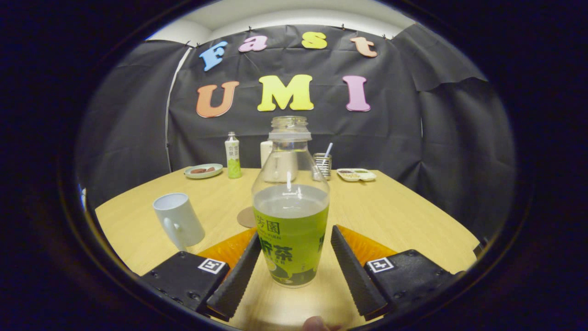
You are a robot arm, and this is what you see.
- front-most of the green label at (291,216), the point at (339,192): green label at (291,216)
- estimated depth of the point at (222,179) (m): 0.60
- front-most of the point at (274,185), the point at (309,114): point at (274,185)
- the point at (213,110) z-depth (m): 0.79
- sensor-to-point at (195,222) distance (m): 0.19
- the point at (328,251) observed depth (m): 0.20
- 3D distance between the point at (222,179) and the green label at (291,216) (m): 0.61
